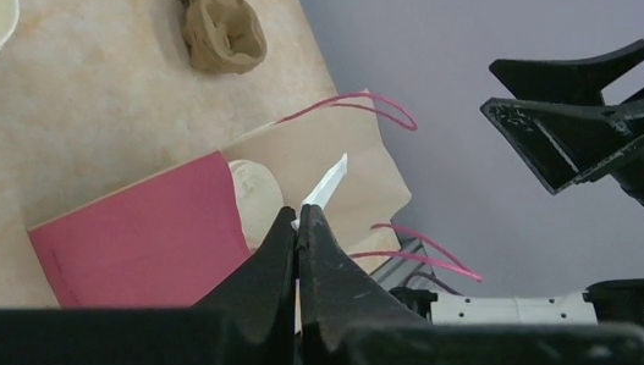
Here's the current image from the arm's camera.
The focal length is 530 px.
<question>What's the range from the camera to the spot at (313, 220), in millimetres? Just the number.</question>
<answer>131</answer>
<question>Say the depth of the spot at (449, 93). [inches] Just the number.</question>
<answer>36.4</answer>
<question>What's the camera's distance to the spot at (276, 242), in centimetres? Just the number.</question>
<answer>11.5</answer>
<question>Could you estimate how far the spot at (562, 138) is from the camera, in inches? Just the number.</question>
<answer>14.6</answer>
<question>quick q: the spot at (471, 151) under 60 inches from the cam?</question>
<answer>Yes.</answer>
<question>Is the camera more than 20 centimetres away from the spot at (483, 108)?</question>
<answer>Yes.</answer>
